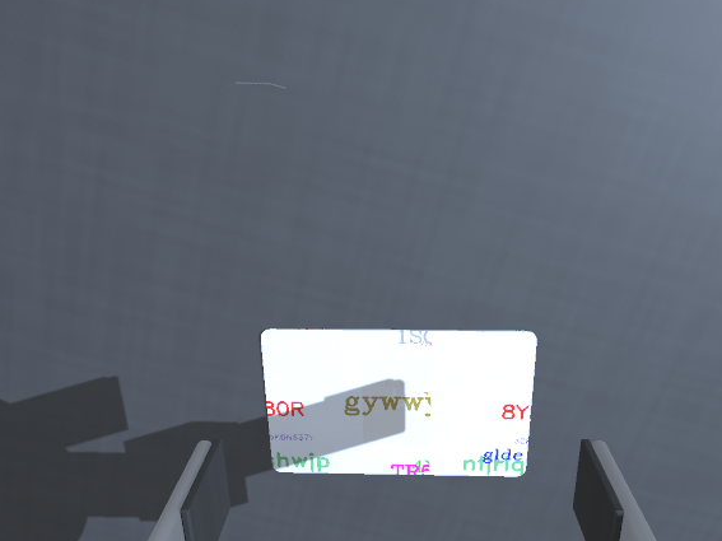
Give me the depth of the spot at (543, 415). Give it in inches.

7.5 in

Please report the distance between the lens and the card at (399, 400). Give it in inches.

7.6 in

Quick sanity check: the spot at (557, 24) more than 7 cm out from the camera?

Yep

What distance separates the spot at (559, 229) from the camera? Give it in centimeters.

17.0 cm

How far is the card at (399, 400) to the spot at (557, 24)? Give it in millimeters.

119 mm

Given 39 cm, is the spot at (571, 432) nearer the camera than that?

Yep

